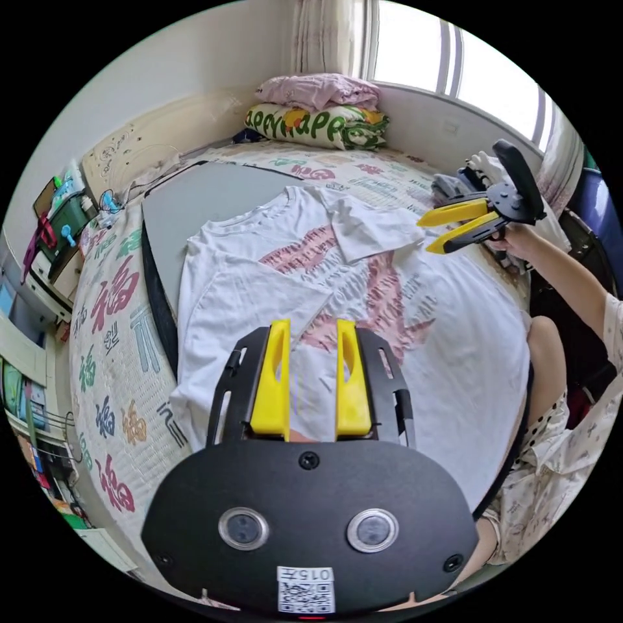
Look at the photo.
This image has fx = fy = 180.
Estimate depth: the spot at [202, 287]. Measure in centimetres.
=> Approximately 31 cm.
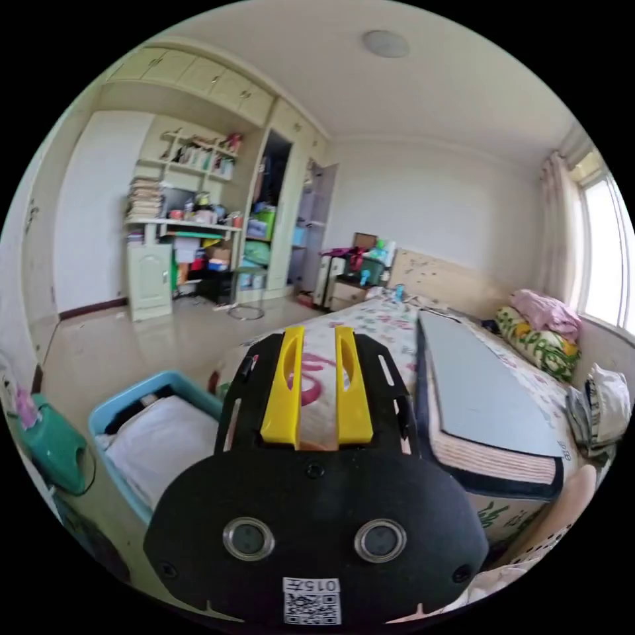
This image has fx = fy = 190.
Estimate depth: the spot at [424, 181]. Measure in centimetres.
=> Approximately 216 cm.
